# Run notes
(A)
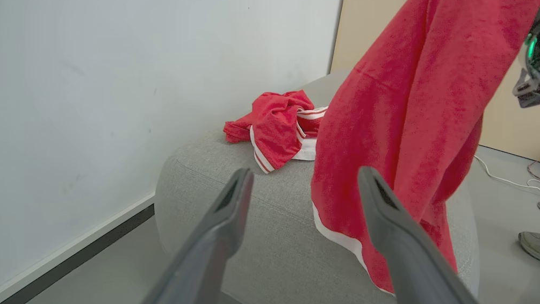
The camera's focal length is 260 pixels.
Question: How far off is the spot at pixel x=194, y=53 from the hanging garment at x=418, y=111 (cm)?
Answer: 67.8 cm

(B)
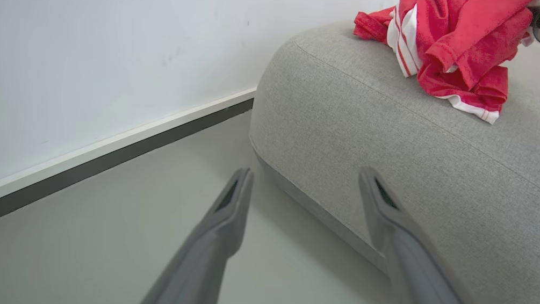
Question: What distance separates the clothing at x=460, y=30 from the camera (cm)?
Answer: 27.0 cm

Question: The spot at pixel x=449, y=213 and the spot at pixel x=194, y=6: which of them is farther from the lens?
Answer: the spot at pixel x=194, y=6

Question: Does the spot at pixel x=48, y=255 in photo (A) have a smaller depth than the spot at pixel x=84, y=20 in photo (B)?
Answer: no

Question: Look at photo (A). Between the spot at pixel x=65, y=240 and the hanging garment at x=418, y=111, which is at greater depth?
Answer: the spot at pixel x=65, y=240

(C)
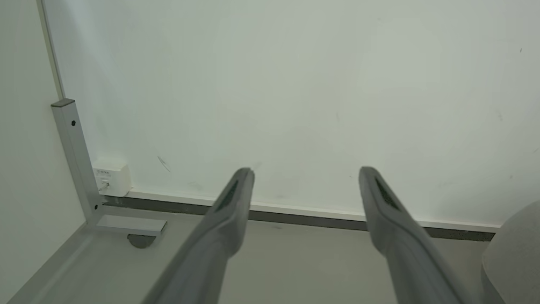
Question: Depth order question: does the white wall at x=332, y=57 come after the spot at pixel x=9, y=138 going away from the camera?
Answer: yes

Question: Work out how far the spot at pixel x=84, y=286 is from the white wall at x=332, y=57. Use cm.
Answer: 78.9 cm

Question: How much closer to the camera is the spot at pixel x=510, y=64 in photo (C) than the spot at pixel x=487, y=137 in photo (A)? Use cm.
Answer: 77.3 cm

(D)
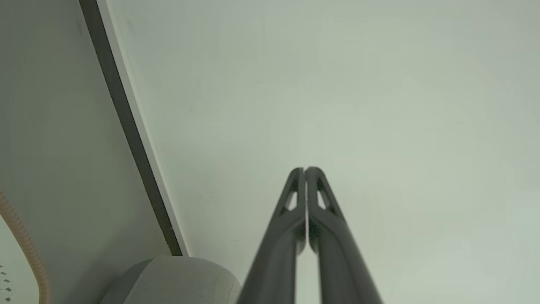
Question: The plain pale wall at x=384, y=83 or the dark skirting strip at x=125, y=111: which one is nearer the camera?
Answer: the plain pale wall

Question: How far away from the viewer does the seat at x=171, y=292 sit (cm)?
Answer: 61.6 cm

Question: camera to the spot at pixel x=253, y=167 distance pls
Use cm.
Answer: 76.7 cm

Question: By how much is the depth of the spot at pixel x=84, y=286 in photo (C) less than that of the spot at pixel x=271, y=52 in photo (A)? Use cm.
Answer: 43.6 cm

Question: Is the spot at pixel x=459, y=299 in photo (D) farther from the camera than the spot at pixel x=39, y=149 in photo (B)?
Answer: yes

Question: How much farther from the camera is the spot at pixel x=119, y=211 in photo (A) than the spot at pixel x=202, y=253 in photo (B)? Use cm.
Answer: 63.7 cm

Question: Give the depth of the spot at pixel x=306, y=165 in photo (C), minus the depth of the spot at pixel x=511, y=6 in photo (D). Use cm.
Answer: 28.2 cm

